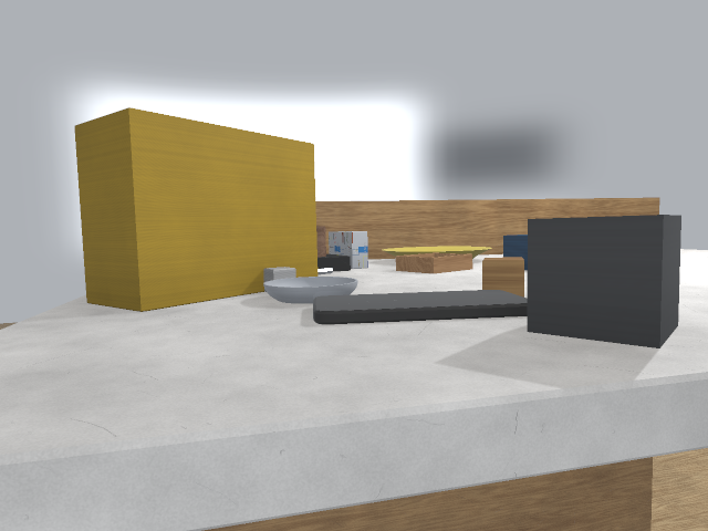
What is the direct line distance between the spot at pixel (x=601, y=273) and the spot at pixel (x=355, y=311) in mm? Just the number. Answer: 133
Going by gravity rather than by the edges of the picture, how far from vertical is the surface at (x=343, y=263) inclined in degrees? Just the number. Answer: 0
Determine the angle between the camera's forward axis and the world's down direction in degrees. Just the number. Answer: 85
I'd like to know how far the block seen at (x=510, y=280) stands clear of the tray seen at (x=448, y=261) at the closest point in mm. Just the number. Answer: 175
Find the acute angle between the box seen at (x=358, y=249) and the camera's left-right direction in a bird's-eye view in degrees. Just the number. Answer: 66
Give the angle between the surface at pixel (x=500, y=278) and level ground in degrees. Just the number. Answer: 90
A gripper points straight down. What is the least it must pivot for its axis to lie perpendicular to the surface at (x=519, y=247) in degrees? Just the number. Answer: 90
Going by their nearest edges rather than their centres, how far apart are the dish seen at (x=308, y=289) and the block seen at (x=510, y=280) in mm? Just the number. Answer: 99
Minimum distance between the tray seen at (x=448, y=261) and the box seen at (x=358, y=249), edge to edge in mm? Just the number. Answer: 63
